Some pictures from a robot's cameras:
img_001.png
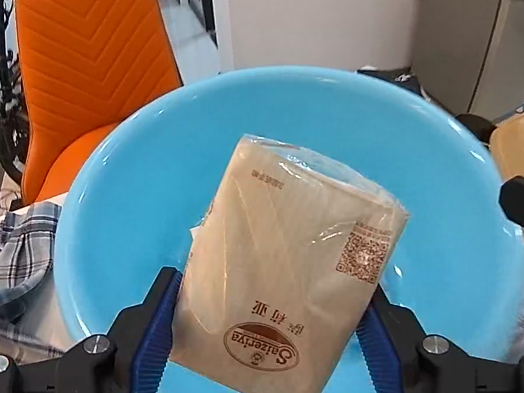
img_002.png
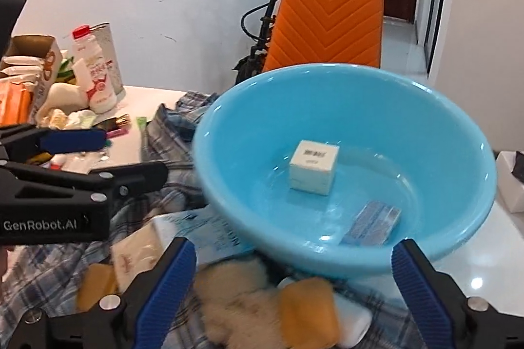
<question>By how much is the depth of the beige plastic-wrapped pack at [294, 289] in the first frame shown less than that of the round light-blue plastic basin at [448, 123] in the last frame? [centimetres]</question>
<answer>21.6 cm</answer>
